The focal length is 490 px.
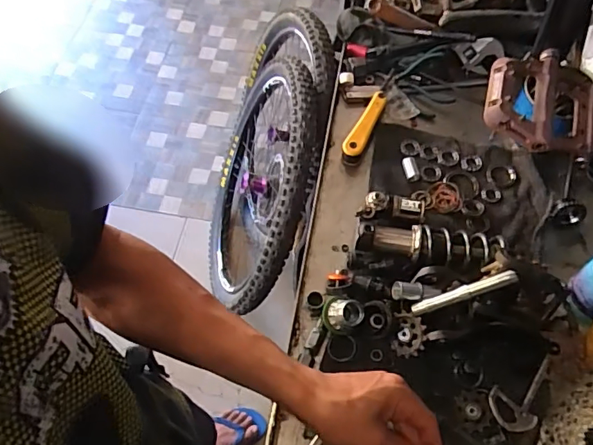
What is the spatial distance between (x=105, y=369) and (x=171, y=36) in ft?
6.476

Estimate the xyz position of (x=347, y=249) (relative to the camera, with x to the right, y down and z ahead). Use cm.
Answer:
(7.0, 3.8, 67.7)

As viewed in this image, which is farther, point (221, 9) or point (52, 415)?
point (221, 9)

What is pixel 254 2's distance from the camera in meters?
2.148

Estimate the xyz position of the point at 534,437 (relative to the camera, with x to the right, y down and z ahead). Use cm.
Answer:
(27.5, 24.8, 56.2)

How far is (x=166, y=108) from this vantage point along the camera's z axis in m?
1.896

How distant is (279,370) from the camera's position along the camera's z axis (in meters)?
0.432

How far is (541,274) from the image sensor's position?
0.559 metres

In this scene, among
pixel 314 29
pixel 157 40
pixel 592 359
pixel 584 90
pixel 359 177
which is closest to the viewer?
pixel 584 90

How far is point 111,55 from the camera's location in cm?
201.9

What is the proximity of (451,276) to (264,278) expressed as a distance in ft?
1.787

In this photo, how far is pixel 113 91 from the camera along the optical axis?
193.1 cm

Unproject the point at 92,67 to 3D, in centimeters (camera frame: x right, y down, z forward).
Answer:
(-80.7, -61.3, 197.6)

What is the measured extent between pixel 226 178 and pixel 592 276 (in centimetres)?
121.9

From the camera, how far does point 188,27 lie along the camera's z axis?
2.087m

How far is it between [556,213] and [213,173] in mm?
1256

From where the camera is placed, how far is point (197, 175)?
68.71 inches

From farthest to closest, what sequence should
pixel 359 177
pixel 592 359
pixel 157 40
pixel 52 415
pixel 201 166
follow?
1. pixel 157 40
2. pixel 201 166
3. pixel 359 177
4. pixel 592 359
5. pixel 52 415

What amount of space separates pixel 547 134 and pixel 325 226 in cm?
32.5

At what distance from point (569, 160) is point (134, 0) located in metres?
2.035

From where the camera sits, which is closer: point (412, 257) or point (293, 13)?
point (412, 257)

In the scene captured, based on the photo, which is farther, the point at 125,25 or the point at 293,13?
the point at 125,25

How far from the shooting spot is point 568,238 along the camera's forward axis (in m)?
0.695
